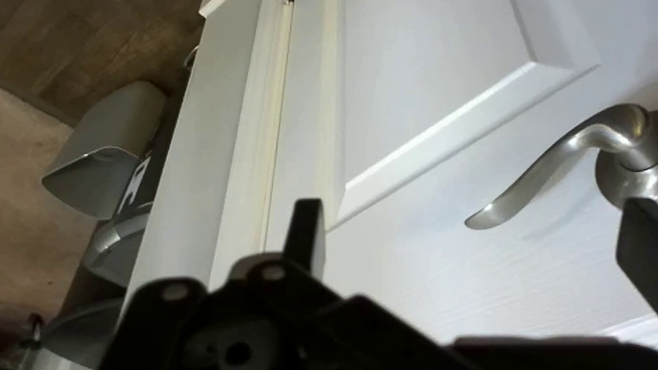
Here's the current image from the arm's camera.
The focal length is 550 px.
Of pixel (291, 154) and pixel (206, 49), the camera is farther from pixel (206, 49).
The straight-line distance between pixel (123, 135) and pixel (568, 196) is 112 cm.
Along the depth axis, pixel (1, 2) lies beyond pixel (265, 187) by 65 cm.
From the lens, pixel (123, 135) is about 127 cm away.
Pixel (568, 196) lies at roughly 34 cm from the camera.
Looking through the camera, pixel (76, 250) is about 207 cm away.
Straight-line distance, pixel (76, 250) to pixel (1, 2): 102 cm.
